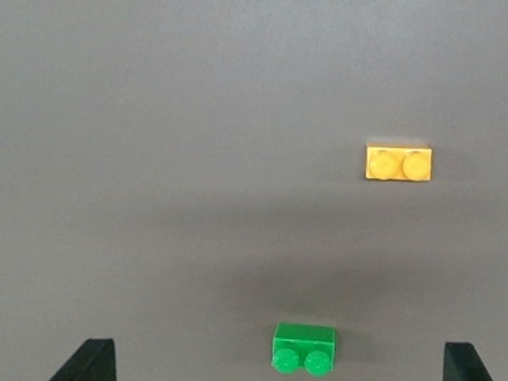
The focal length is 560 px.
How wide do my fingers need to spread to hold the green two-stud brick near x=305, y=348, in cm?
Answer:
6.4
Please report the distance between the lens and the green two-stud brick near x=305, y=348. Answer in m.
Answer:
0.561
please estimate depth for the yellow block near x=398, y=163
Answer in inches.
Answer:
21.0
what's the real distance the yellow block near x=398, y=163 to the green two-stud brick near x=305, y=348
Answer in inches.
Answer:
8.3
